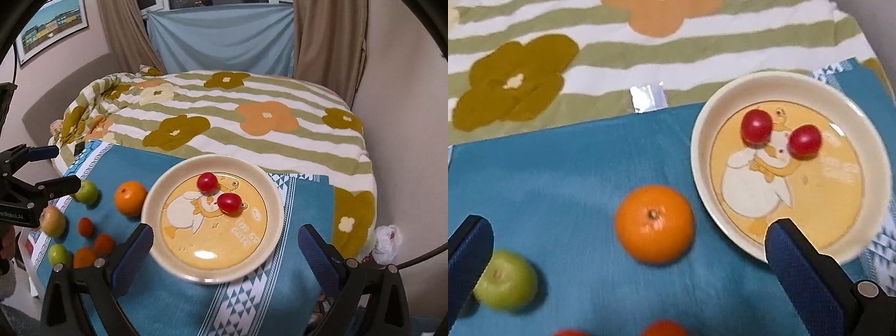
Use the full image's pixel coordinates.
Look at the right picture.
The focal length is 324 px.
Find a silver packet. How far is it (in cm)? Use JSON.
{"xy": [648, 97], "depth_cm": 57.8}
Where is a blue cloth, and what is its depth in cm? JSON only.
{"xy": [559, 172], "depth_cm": 30.2}
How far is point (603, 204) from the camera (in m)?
0.279
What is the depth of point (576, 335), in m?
0.193
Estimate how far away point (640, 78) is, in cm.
61.8
